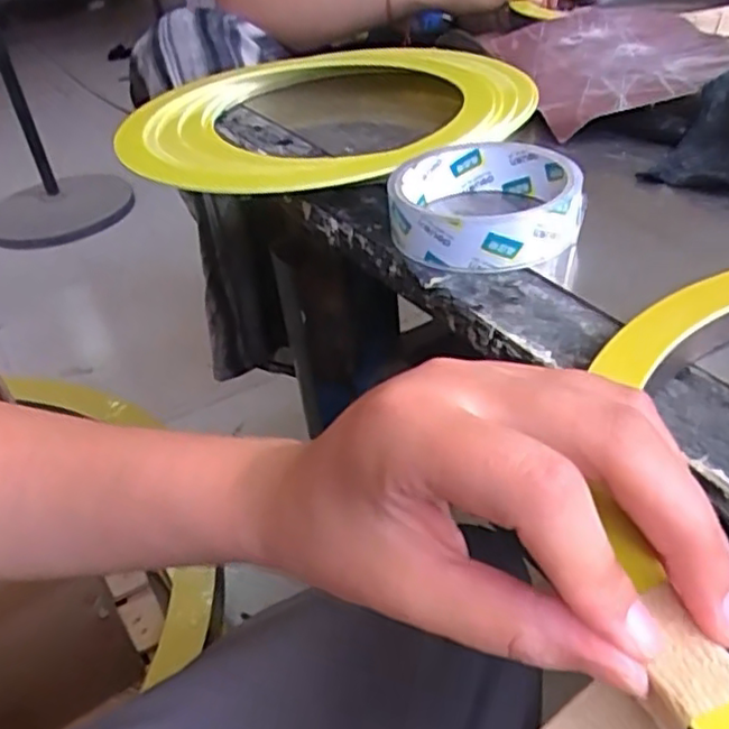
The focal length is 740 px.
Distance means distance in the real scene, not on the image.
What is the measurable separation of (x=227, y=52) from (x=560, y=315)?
1.642 ft

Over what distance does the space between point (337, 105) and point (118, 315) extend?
1.748 metres

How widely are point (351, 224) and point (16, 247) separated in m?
2.081

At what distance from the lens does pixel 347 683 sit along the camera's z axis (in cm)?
41.0

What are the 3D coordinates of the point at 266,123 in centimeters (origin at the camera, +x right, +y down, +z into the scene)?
(-6.6, -16.2, 49.9)

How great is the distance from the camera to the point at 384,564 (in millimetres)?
190

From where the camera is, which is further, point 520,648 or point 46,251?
point 46,251

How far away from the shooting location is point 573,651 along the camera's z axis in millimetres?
169

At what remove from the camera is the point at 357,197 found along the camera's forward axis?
1.296 ft

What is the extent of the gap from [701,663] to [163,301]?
2058 millimetres

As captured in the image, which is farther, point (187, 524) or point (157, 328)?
point (157, 328)

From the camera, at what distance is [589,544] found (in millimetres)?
159

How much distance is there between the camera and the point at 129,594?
100.2 centimetres

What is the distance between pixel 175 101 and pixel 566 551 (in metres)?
0.415

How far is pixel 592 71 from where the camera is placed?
50.2cm

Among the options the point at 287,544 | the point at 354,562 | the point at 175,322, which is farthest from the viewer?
the point at 175,322

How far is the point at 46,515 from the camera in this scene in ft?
0.918

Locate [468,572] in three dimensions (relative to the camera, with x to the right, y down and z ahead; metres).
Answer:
(0.026, 0.052, 0.187)

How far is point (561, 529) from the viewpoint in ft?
0.515

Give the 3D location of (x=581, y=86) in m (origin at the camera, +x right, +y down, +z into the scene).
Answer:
(0.143, -0.183, 0.489)

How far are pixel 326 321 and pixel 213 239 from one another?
22.1 centimetres

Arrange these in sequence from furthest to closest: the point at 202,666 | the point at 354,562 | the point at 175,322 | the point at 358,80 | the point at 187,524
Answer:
the point at 175,322 > the point at 358,80 > the point at 202,666 > the point at 187,524 > the point at 354,562

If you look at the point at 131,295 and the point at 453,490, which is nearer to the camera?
the point at 453,490
